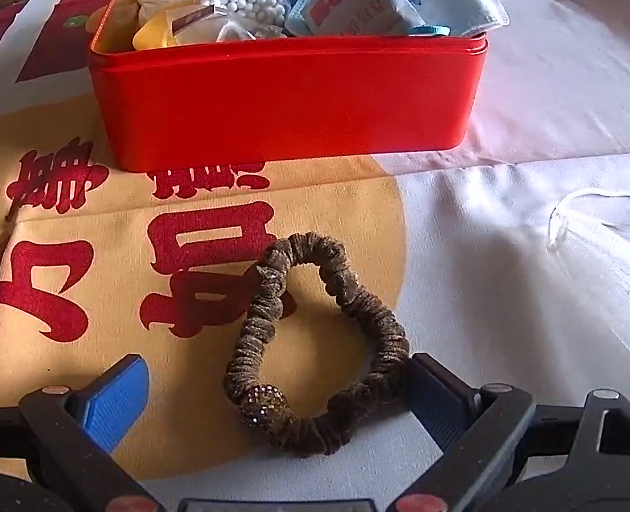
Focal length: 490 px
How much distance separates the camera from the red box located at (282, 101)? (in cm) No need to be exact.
approx. 20 centimeters
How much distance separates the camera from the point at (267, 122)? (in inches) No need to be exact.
approx. 8 inches
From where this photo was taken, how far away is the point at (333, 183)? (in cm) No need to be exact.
approx. 21 centimeters
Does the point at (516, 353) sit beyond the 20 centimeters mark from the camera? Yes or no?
no
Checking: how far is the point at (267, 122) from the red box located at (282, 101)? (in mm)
approx. 13 millimeters
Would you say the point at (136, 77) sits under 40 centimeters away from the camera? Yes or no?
yes
